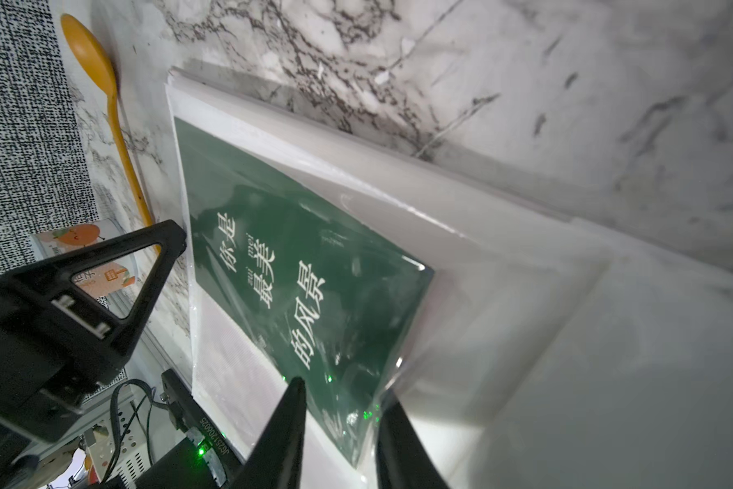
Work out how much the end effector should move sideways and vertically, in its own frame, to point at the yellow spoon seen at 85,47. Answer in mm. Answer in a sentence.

The sideways and vertical offset from the gripper's axis to the yellow spoon seen at 85,47 is 173mm left and 113mm up.

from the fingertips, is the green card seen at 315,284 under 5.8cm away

yes

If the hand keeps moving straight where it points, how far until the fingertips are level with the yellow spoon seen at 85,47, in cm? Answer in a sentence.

Only counting the approach direction, the yellow spoon seen at 85,47 is forward of the fingertip plane by 16cm.

